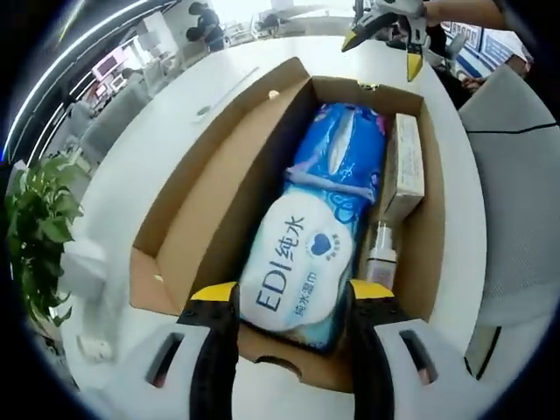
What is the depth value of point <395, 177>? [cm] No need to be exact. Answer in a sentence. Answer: Point <395, 177> sits 16 cm from the camera.
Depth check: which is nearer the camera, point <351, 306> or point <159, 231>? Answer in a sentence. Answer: Looking at point <351, 306> and point <159, 231>, the camera sits closer to point <351, 306>.
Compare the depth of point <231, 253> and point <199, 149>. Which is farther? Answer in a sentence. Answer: Of point <231, 253> and point <199, 149>, the more remote from the camera is point <199, 149>.
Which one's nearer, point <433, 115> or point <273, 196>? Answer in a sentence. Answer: Point <433, 115> and point <273, 196> differ in depth, and the closer of them is point <273, 196>.
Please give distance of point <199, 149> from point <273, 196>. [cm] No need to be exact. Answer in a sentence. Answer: The vector from point <199, 149> to point <273, 196> has a length of 16 cm.
